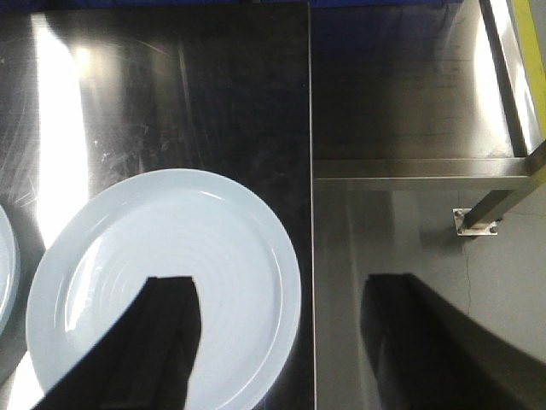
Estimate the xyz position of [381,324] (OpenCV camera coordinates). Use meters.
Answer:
(0.024, 0.030, 0.094)

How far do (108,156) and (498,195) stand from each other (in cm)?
78.4

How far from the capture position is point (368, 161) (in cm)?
78.8

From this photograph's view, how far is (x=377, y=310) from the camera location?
9.7cm

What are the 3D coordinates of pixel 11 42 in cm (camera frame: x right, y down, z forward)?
(-25.2, -14.2, 41.0)

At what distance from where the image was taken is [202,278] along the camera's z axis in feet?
0.99

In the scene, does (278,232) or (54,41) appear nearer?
(278,232)

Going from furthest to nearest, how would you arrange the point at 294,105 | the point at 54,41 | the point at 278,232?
the point at 54,41
the point at 294,105
the point at 278,232

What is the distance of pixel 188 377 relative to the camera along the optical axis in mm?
99

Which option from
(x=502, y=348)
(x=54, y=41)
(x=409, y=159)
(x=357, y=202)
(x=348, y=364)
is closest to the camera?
(x=502, y=348)

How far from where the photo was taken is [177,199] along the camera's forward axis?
1.056 ft

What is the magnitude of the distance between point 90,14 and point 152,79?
0.347ft

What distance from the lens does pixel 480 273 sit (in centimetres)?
105.8

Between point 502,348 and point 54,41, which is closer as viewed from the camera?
point 502,348

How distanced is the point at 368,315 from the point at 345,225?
106.5cm

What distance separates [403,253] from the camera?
1.10 metres

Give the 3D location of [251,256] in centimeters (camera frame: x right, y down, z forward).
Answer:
(-1.6, 4.7, 30.1)

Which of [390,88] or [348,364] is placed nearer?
[390,88]

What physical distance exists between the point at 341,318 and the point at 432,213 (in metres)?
0.37

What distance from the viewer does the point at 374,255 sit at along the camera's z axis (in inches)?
43.59

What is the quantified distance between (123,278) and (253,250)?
9.8cm

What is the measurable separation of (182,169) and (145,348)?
0.24 metres

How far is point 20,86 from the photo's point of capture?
388 mm
